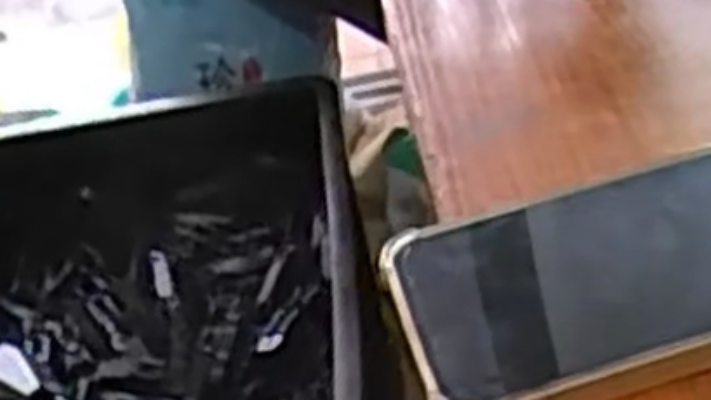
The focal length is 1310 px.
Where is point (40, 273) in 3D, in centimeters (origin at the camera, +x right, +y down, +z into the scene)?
(-23.1, 5.4, 101.9)

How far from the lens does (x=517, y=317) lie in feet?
1.18

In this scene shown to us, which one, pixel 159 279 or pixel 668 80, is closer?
pixel 668 80

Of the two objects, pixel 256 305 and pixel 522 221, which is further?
pixel 256 305

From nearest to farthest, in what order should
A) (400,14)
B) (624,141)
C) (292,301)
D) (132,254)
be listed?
1. (624,141)
2. (400,14)
3. (292,301)
4. (132,254)

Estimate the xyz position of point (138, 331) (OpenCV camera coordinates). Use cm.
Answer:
(-15.0, 9.2, 95.4)

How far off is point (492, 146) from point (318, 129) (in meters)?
0.60

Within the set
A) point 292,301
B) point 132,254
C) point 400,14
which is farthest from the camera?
point 132,254

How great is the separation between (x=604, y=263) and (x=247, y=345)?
55.2 cm

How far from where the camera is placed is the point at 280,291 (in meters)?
0.94

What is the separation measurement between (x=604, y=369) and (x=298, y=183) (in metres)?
0.72

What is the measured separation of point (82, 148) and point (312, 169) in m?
0.18

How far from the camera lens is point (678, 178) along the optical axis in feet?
1.28

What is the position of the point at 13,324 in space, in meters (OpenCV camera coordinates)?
(-0.237, 0.086, 0.963)

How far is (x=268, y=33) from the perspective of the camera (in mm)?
1186

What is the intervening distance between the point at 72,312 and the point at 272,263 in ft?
0.48

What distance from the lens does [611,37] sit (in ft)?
1.61

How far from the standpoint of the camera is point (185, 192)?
1075mm

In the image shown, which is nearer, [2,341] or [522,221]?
[522,221]

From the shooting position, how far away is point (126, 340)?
0.95 m

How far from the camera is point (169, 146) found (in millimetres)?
1076

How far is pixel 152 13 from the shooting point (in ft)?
3.89

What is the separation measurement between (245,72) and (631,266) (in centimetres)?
82.7
